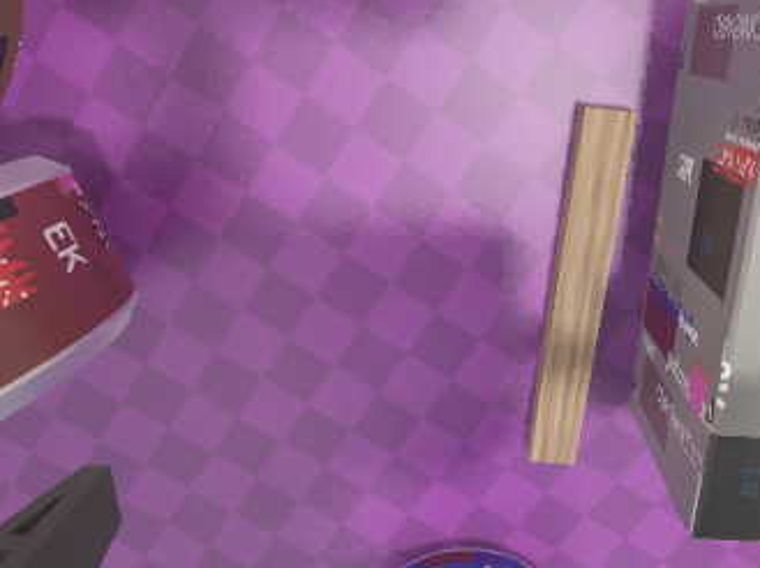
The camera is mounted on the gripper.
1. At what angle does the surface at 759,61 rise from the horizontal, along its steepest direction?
About 90°.
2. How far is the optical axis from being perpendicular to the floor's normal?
About 70°.
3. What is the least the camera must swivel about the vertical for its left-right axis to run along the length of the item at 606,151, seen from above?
About 86°.
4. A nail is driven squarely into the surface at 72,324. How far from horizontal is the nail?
About 15°.
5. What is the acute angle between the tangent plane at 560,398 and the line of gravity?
About 90°.
